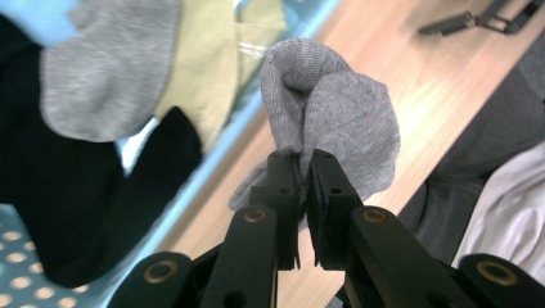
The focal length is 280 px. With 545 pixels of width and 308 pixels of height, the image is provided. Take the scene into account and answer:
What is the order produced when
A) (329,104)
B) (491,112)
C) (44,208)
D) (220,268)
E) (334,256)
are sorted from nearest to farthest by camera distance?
1. (220,268)
2. (334,256)
3. (329,104)
4. (44,208)
5. (491,112)

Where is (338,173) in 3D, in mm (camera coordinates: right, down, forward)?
(21, 6, 89)

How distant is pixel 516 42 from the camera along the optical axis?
0.930 feet

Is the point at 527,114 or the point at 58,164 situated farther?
the point at 527,114

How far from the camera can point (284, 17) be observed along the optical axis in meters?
0.215

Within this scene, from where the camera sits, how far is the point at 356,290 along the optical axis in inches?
2.81

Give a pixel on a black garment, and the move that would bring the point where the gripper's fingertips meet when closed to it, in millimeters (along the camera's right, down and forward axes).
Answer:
(58, 193), offset (-172, 22, 97)

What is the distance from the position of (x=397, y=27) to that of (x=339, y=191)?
0.240 meters

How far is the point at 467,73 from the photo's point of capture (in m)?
0.278

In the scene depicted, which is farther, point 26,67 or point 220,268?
point 26,67

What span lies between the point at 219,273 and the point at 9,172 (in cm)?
23.2

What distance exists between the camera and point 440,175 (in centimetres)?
42.5

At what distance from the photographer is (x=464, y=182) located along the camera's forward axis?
1.313 ft

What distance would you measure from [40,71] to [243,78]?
0.139m

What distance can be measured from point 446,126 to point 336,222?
10.30 inches

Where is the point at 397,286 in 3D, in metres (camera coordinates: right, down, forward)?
(0.022, 0.024, 0.049)

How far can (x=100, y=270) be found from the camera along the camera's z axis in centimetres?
21.2

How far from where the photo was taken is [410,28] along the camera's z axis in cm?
26.0

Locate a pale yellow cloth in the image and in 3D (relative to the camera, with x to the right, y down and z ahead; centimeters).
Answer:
(199, 71), at (-5.7, -6.5, 21.8)
